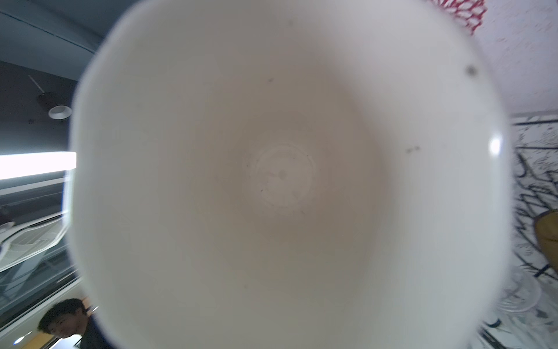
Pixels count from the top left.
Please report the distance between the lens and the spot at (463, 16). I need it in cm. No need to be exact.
49 cm.
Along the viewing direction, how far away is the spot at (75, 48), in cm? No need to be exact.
184 cm.
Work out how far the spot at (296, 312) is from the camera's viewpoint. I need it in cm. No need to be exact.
8 cm.
